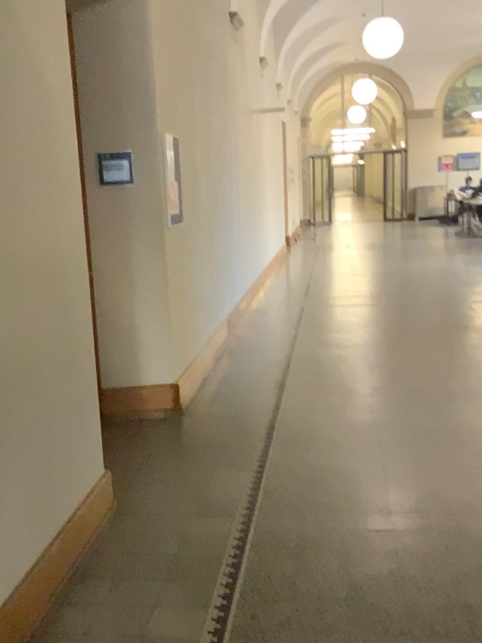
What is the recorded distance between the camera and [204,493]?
3958 mm

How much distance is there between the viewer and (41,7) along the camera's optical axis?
3055mm

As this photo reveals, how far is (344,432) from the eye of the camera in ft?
15.7

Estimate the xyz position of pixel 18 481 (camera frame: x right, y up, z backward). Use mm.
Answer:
(-771, -556, -2744)

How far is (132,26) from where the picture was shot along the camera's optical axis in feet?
16.0

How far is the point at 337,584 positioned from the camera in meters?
3.02

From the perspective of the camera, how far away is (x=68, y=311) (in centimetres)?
324

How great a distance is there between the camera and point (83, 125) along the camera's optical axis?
495 cm

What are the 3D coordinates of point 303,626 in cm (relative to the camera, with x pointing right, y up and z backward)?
(21, -104, -275)

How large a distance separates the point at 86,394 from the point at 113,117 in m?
2.10

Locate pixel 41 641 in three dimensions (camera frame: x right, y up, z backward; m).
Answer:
(-0.68, -1.09, -2.68)

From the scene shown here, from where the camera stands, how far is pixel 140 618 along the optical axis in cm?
282

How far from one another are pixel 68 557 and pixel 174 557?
44 cm

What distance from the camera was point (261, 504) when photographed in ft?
12.4
